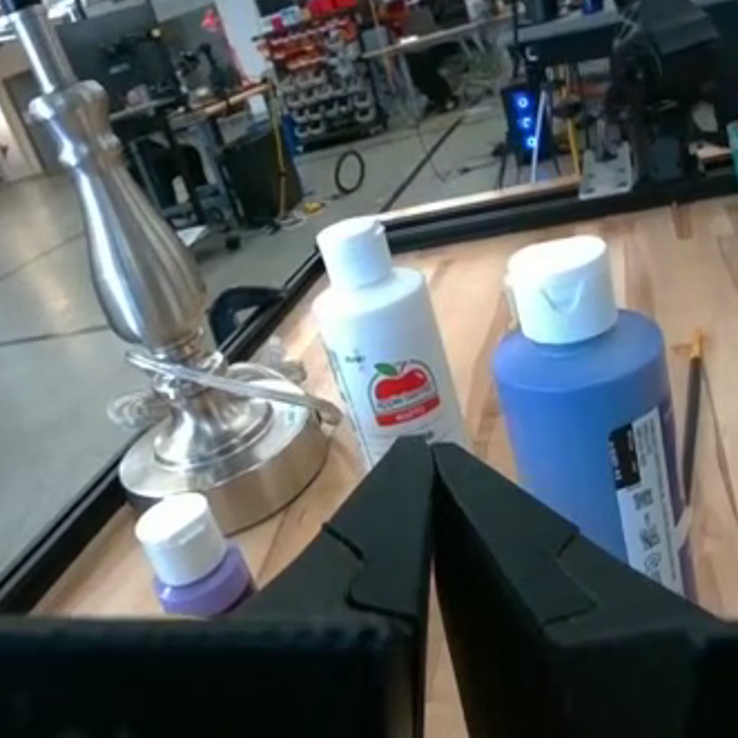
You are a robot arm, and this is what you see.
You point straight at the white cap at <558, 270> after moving 4.6 cm right and 0.4 cm up.
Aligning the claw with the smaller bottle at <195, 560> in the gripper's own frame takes 8.1 cm left and 13.4 cm down.
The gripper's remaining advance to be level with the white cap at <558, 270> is 10.6 cm.
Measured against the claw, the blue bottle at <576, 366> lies right.
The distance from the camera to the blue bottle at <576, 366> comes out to 21.1 cm.
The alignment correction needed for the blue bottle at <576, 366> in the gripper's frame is 5.2 cm right and 2.3 cm down.
